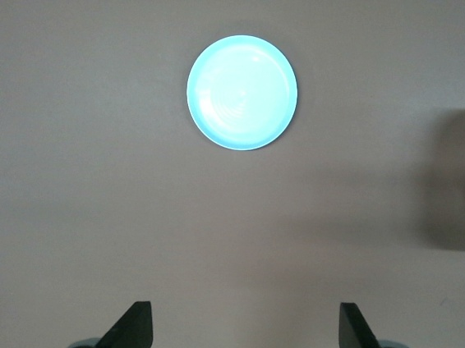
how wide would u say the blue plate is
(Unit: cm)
About 18.5 cm, judging by the image.
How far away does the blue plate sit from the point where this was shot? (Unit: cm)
The depth is 54.6 cm.
